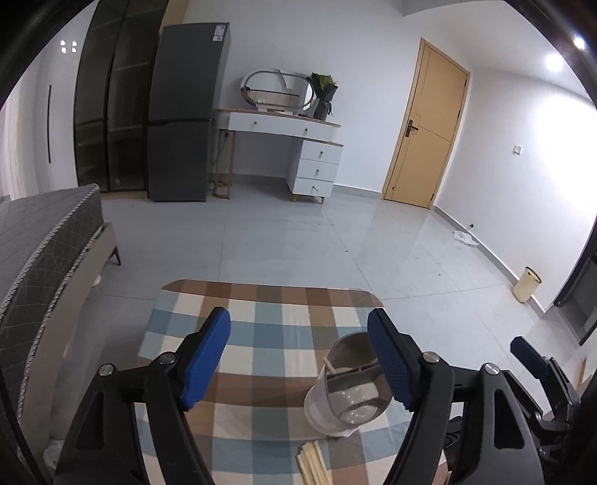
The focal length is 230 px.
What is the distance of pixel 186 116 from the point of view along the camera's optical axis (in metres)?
1.221

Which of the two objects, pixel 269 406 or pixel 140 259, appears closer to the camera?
pixel 269 406

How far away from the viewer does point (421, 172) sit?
2472 mm

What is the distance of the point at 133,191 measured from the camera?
1.506 meters

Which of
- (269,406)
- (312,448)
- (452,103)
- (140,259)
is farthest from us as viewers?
(452,103)

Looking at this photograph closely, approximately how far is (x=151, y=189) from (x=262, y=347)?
63.76 inches

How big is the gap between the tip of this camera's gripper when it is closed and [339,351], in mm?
187

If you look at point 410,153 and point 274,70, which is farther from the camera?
point 410,153

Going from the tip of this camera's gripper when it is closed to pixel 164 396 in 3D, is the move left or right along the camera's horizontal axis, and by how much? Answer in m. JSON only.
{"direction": "left", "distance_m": 0.044}

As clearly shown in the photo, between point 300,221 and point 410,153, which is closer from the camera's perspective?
point 300,221

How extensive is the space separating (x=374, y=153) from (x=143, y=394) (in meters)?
2.618

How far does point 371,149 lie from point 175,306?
2.389m

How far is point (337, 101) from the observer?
1.824 meters

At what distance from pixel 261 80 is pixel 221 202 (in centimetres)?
114.7

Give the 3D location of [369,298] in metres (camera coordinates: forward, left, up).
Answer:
(0.616, -0.203, -0.123)

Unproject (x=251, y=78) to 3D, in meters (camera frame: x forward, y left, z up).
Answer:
(1.522, 0.393, 1.512)

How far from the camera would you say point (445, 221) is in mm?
2600

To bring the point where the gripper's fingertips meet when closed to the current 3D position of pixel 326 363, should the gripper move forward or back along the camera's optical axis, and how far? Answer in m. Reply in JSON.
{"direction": "forward", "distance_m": 0.131}

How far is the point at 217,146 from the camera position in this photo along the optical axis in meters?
1.784

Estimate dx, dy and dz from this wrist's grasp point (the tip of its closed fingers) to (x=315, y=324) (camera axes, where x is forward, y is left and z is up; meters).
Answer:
(0.380, -0.041, -0.125)

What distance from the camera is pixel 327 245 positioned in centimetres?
149.3

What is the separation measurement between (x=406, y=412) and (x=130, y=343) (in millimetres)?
910

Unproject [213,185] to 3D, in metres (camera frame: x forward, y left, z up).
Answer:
(1.934, 0.767, 0.629)

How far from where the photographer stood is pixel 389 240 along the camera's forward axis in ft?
5.685

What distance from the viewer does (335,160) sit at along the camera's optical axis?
5.758 feet

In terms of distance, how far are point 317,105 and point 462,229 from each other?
87.56 inches

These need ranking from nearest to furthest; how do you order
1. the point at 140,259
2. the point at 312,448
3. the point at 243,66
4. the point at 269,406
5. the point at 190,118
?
the point at 312,448, the point at 269,406, the point at 140,259, the point at 190,118, the point at 243,66
